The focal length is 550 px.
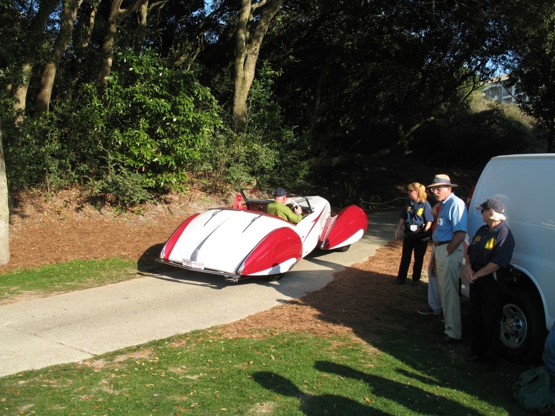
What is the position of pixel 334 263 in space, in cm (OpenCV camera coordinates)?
(112, 110, 1086)

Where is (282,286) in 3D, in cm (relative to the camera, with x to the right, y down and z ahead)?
(9, 128, 909)

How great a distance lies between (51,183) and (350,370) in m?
10.2

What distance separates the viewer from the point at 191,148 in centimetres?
1372

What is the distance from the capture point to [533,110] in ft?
96.9

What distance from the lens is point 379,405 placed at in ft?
15.3

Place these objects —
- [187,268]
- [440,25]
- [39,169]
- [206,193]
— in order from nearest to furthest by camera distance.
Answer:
[187,268]
[39,169]
[206,193]
[440,25]

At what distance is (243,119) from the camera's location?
54.5 feet

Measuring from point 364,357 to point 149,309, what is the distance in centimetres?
320

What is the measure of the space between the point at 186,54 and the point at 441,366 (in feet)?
54.1

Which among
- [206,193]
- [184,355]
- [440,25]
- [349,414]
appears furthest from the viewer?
[440,25]

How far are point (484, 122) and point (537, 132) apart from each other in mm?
3838

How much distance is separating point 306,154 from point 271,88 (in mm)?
3661

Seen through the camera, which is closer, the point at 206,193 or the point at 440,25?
the point at 206,193

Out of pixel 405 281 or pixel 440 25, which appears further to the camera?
pixel 440 25

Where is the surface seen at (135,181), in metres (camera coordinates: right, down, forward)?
(-3.45, -0.63, 13.51)

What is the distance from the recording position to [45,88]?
45.1 feet

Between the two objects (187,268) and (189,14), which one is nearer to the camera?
(187,268)

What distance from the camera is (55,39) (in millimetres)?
14968

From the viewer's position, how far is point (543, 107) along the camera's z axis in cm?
2859

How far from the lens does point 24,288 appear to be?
8.61 metres

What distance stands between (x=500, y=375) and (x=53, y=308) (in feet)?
18.7

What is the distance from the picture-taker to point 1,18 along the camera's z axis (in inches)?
516
